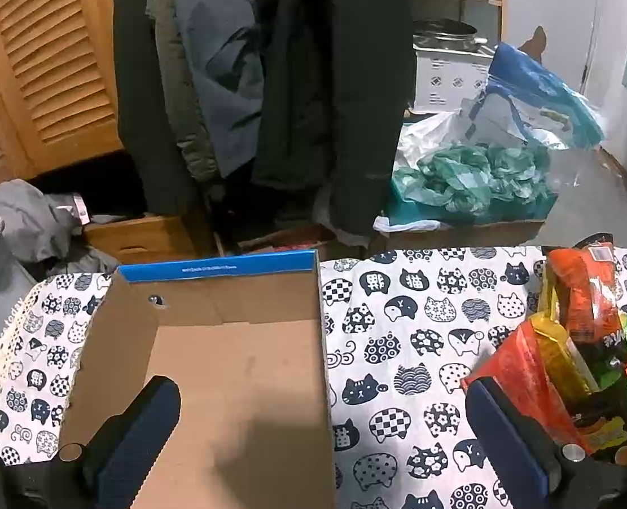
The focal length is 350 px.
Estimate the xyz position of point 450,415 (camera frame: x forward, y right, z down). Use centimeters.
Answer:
(30.0, 13.8, 15.9)

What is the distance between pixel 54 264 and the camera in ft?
2.275

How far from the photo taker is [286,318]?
402 millimetres

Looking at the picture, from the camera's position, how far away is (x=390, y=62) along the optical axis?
442mm

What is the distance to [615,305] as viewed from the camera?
0.860 ft

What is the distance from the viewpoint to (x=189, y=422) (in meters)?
0.324

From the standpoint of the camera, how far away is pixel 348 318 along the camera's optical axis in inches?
15.50

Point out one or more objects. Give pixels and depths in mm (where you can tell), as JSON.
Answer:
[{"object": "wooden louvred cabinet", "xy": [12, 39]}, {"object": "open blue cardboard box", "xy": [232, 378], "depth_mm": 359}, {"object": "cat-print tablecloth", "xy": [408, 360], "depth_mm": 341}]

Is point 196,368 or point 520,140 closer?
point 196,368

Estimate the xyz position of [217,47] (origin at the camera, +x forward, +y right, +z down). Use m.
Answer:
(0.474, -0.156, -0.339)

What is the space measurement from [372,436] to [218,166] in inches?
20.33

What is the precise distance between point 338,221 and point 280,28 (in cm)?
34.7

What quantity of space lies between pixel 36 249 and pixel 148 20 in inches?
22.02

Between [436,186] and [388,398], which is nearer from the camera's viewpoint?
[388,398]

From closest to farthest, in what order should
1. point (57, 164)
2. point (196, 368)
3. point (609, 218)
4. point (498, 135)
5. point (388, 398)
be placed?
point (388, 398), point (196, 368), point (498, 135), point (57, 164), point (609, 218)

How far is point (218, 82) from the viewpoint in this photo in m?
0.525

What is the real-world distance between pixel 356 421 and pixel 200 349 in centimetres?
20.2

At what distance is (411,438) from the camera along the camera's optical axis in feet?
0.929
